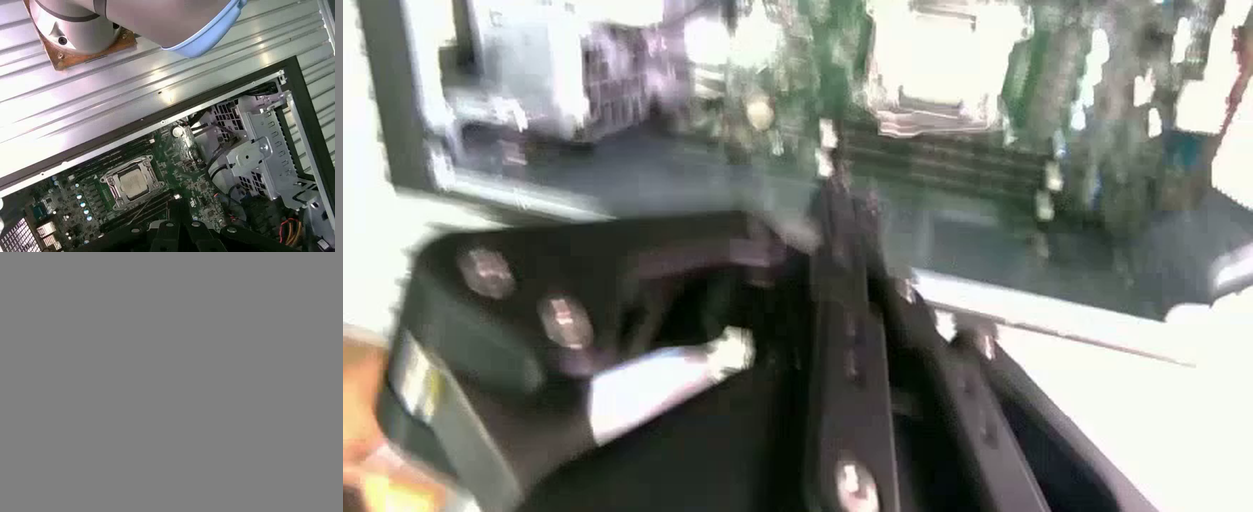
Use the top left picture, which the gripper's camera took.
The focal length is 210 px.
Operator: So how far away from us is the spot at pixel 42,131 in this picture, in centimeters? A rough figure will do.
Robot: about 29 centimeters
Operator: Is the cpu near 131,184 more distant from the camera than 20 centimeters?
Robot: yep
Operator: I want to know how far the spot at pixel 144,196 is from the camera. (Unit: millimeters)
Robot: about 384 millimeters
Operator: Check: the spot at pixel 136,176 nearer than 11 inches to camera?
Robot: nope
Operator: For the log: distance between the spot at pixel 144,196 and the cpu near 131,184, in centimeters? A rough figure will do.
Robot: about 4 centimeters
